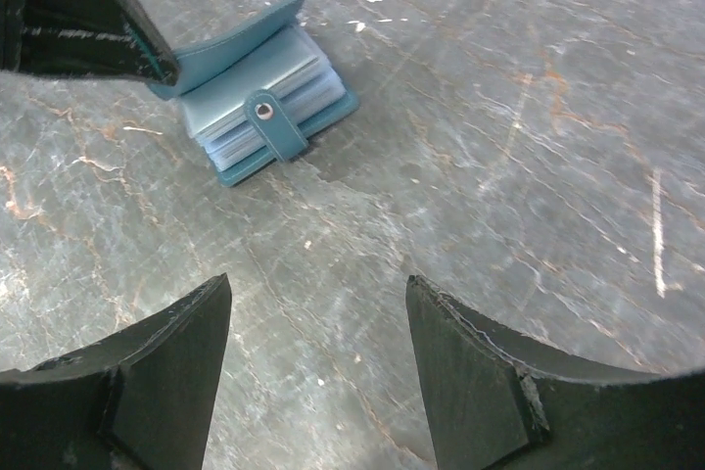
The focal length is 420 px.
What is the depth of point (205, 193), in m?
0.282
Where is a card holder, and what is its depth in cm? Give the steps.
Pixel: (261, 93)
Edges: (187, 131), (325, 53)
Size in the image = sqrt((325 - 187)^2 + (131 - 53)^2) = 159 px
Actual size: about 9.3 cm
Distance from the camera = focal length * actual size / size in the image = 420 * 9.3 / 159 = 24.6 cm
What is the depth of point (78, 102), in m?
0.329
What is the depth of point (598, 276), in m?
0.220
